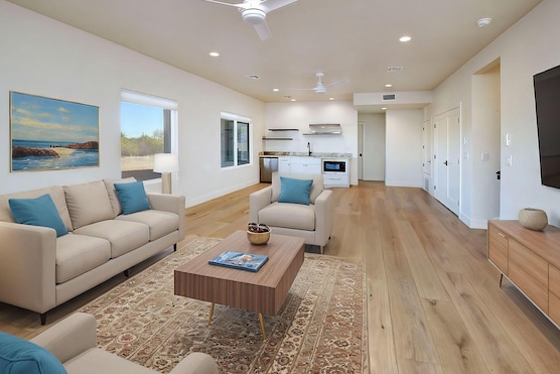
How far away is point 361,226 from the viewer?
491 centimetres

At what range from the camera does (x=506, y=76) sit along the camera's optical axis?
368 centimetres

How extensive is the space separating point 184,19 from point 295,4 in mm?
1281

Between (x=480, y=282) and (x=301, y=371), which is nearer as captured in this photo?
(x=301, y=371)

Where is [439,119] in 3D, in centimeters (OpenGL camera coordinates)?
(365, 154, -699)

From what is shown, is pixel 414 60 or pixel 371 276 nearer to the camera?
pixel 371 276

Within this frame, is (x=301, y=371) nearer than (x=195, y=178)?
Yes

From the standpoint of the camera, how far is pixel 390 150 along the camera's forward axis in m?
9.56

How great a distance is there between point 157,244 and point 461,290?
3045 mm

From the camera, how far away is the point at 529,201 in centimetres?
319

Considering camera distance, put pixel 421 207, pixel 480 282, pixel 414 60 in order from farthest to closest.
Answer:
pixel 421 207, pixel 414 60, pixel 480 282

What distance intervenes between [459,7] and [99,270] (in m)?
4.27

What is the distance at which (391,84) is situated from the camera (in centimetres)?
699

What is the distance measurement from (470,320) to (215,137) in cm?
599

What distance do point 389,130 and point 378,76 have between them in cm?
362

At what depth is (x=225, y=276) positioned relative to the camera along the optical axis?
2030mm

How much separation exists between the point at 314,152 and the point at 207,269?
325 inches

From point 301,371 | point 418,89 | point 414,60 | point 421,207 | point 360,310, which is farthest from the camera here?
point 418,89

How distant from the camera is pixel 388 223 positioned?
5.08 metres

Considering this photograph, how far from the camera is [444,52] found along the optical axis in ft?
15.3

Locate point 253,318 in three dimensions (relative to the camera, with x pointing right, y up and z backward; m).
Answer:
(-0.20, -0.99, -2.33)

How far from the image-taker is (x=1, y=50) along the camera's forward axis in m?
3.03

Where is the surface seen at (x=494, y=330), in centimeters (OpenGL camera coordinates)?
(153, -102, -217)
